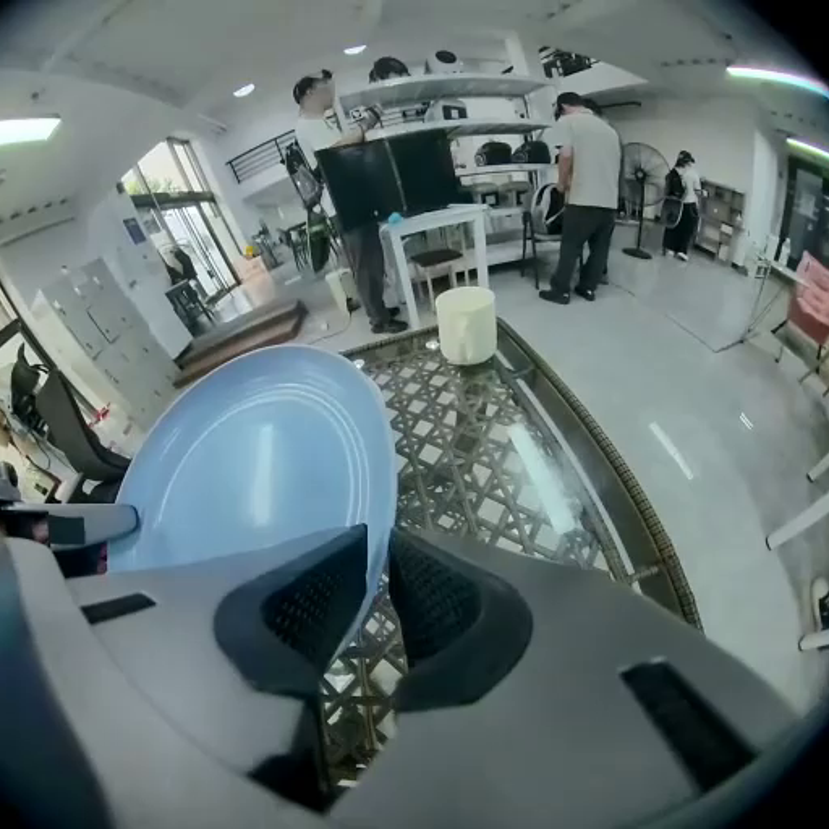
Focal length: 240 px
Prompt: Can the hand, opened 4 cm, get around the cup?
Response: No

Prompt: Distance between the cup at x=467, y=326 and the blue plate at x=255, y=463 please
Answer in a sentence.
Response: In the real scene, the cup and the blue plate are separated by 28.1 cm, point to point.

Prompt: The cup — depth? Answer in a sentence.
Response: The distance between the lens and the cup is 29.3 cm.

